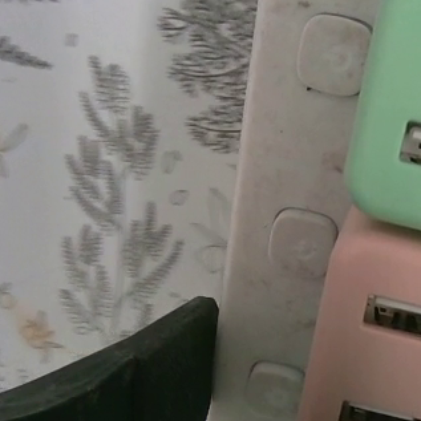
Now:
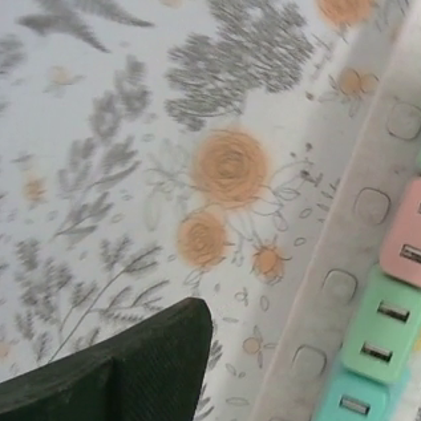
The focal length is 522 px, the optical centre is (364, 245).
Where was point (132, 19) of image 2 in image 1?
out of view
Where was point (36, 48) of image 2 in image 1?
out of view
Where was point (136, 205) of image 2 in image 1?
hidden
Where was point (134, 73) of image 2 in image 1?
[112, 90]
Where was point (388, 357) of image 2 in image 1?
out of view
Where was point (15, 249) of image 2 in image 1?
hidden
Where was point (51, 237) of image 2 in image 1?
hidden
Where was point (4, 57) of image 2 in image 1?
out of view
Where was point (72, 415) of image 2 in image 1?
on the gripper
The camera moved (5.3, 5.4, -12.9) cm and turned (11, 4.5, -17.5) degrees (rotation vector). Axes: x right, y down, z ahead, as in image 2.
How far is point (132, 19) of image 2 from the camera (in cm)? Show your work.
Same point in image 1: out of view, so can't triangulate
Estimated depth: about 26.8 cm
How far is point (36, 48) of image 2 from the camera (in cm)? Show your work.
Same point in image 1: out of view, so can't triangulate
Estimated depth: about 27.4 cm
